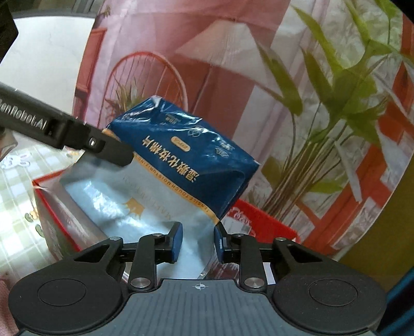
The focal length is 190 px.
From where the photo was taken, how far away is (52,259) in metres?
0.212

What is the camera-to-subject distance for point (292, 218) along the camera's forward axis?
43.0 centimetres

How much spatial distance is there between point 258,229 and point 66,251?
26.8cm

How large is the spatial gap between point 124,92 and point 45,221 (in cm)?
50.1

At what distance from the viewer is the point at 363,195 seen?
11.95 inches

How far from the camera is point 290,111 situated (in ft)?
1.154

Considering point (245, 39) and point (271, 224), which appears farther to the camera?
point (245, 39)

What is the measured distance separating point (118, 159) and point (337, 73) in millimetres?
416

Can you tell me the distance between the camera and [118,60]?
1.753 ft

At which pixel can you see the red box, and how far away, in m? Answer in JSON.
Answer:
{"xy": [260, 220], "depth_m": 0.289}

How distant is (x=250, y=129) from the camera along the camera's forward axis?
1.335ft

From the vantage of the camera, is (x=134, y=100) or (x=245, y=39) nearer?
(x=245, y=39)

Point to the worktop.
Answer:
[15,186]

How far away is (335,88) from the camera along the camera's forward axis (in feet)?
0.935

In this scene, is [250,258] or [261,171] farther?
[261,171]

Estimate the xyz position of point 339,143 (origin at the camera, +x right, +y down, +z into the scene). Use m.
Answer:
(0.288, -0.076, 0.318)

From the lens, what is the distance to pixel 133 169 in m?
0.149

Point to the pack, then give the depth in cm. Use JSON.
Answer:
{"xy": [181, 157], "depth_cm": 14.7}

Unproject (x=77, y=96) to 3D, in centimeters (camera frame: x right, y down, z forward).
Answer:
(-58.5, -40.5, 73.1)
